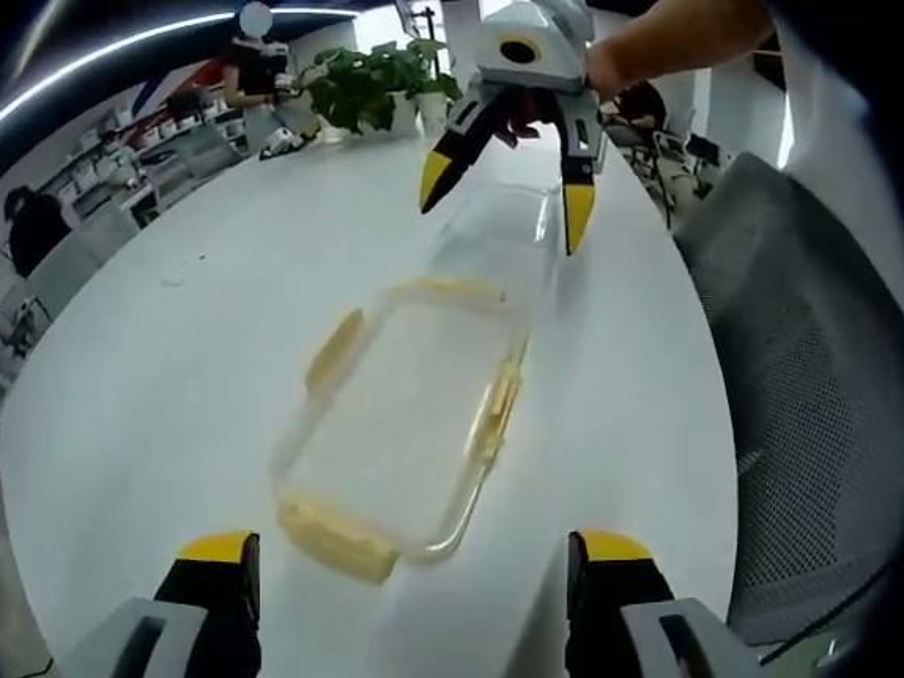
farther from viewpoint the plant located at (344, 101) vs the container located at (385, 456):
plant
gripper opening for the container located at (385, 456) (meters):
0.11
